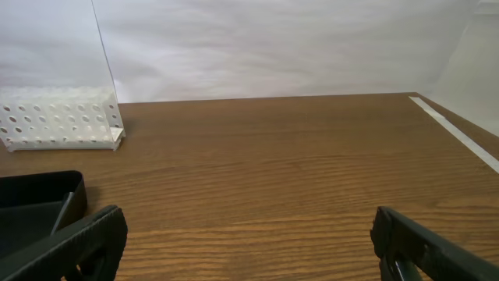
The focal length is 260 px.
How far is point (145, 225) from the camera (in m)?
0.307
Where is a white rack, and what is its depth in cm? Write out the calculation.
Location: (54, 118)
Edge pixels: (62, 87), (62, 148)
Apparent size = 148 − 87 = 61 px
Actual size ≈ 10.2 cm
Depth = focal length × actual size ÷ apparent size = 260 × 10.2 ÷ 61 = 43.5 cm
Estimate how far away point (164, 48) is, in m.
0.550
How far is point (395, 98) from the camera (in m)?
0.663
